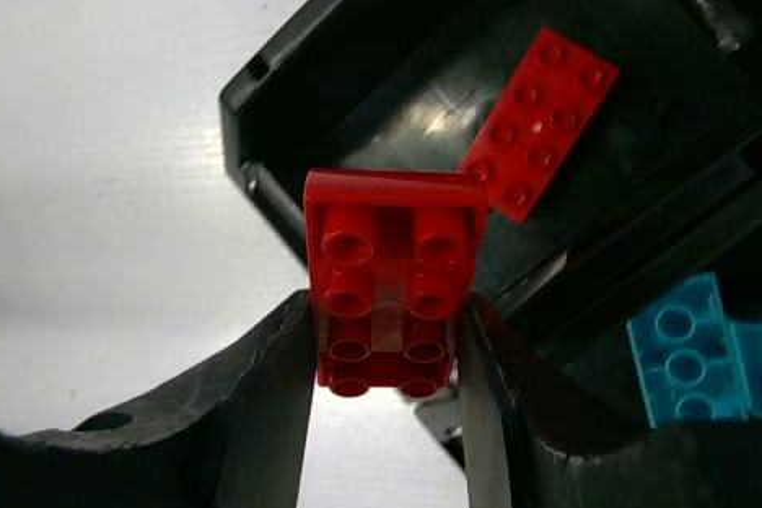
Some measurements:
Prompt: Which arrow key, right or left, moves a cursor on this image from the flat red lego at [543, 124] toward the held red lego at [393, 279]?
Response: left

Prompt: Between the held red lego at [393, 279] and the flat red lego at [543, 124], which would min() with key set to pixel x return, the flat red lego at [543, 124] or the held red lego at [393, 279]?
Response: the held red lego

